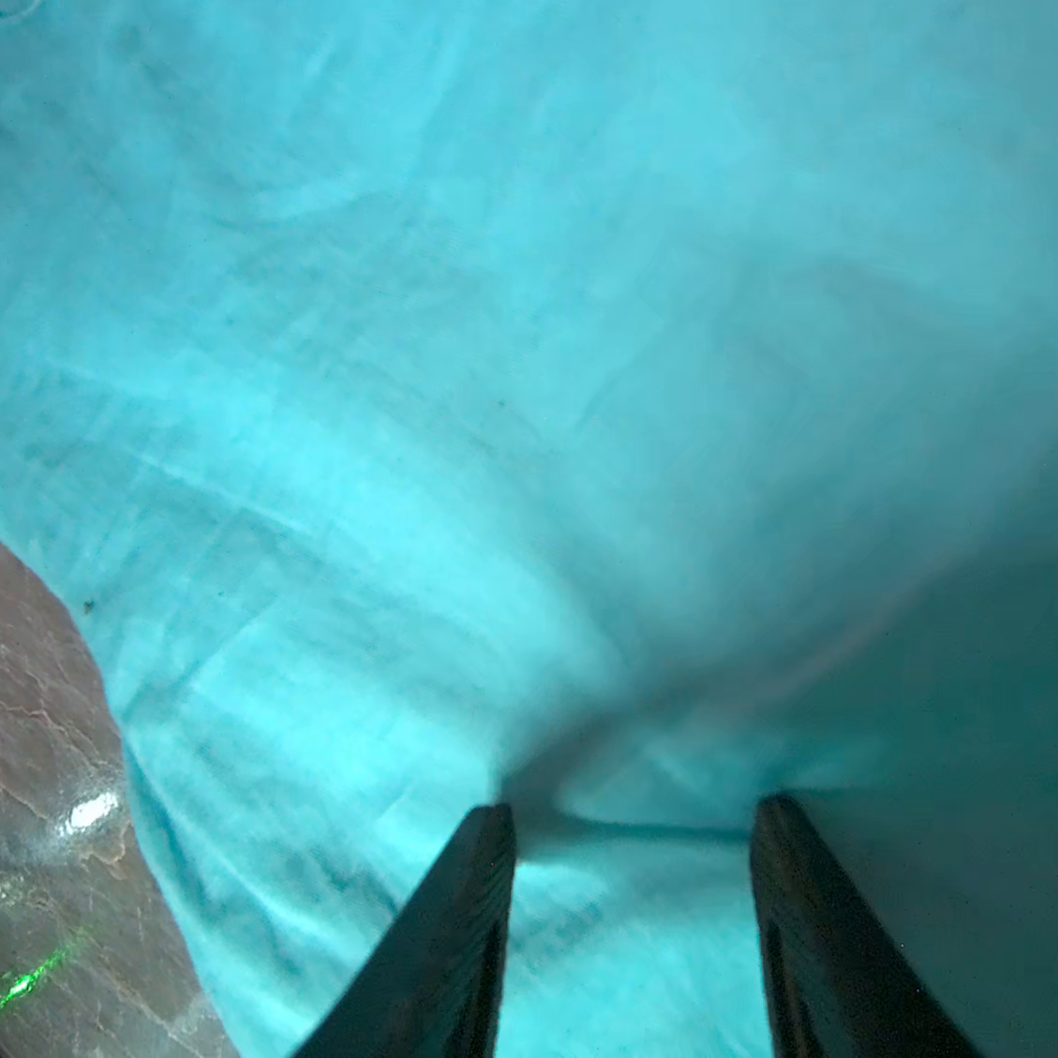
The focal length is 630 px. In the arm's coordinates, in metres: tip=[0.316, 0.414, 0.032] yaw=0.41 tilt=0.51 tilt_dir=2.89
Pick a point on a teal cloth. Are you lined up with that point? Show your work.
Teal cloth: at (417, 321)
Where the gripper would land: (631, 843)
Error right in the picture ≈ -0.034 m
Error up in the picture ≈ 0.073 m
Picture right, in the arm's axes = (cos(yaw), sin(yaw)) = (cos(0.41), sin(0.41)) = (0.917, 0.399)
Picture up, in the arm's axes = (-sin(yaw), cos(yaw)) = (-0.399, 0.917)
Move = error right * picture right + error up * picture up = -0.034 * (0.917, 0.399) + 0.073 * (-0.399, 0.917) = (-0.060, 0.053) m
Target = tip + move = (0.316, 0.414) + (-0.060, 0.053) = (0.256, 0.467) m
Distance to move = sqrt((-0.060)^2 + 0.053^2) = 0.080 m
Lined up (within 0.02 m)? 0.080 >= 0.02, so no
